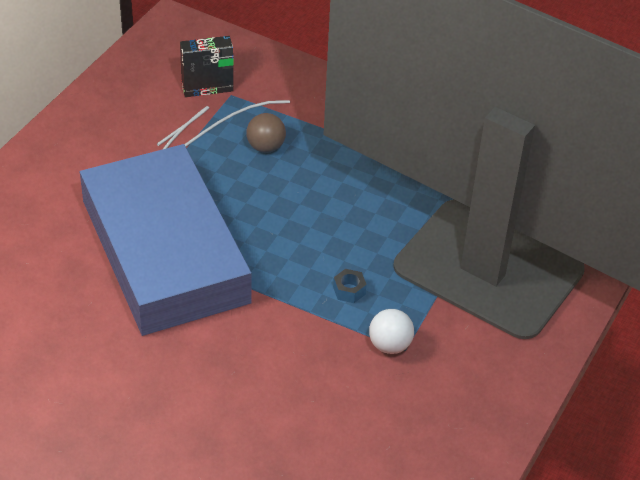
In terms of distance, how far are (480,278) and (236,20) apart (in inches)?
79.84

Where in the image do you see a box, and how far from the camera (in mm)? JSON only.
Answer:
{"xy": [207, 66], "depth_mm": 2092}

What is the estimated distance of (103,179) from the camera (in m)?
1.914

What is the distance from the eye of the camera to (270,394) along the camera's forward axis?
175.5 cm

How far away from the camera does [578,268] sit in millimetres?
1903

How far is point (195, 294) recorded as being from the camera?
5.887ft

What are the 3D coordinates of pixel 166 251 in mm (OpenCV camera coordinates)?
(-198, 15, 1829)

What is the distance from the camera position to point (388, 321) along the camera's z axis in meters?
1.769

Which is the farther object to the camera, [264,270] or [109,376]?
[264,270]

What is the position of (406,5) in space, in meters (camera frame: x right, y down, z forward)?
(0.104, -0.281, 1.699)

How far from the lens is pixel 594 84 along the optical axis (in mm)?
1604

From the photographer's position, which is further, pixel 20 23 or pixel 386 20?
pixel 20 23

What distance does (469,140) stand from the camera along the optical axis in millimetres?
1776

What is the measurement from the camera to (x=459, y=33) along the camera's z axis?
1677 mm

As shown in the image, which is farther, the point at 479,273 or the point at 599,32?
the point at 599,32

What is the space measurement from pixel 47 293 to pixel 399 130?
0.506 meters

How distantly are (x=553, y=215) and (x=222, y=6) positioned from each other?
218.6cm

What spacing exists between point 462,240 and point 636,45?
6.548 feet
